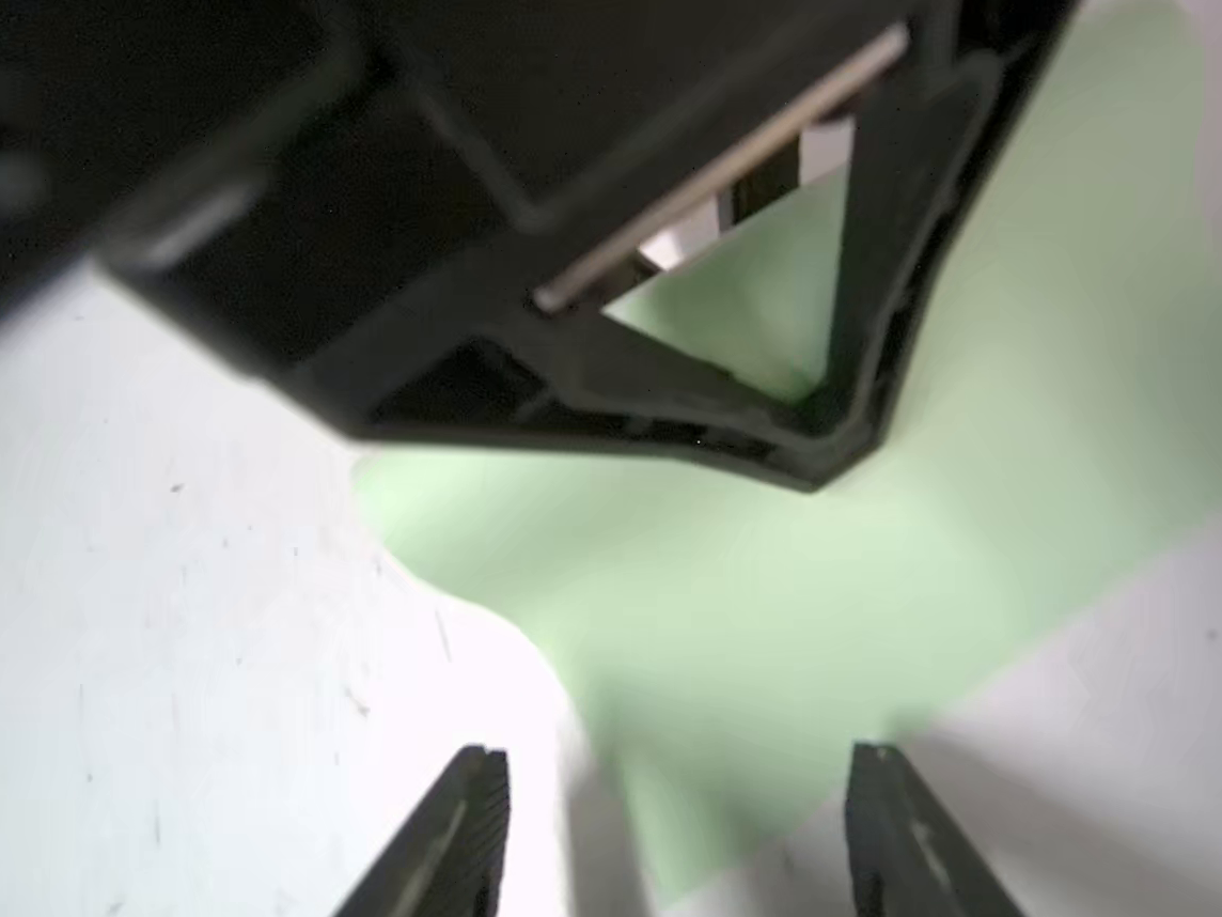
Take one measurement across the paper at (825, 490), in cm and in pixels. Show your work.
Actual size ~ 12.1 cm
Endpoints: (548, 660), (1216, 253)
Apparent size = sqrt((1216 - 548)**2 + (660 - 253)**2) = 782 px
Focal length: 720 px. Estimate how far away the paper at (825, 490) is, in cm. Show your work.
Depth = focal length * actual size / apparent size = 720 * 12.1 / 782 = 11.1 cm
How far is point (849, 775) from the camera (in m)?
0.098
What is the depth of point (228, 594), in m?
0.139
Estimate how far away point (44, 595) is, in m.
0.152
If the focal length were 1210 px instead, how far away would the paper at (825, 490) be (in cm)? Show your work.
Depth = focal length * actual size / apparent size = 1210 * 12.1 / 782 = 18.7 cm
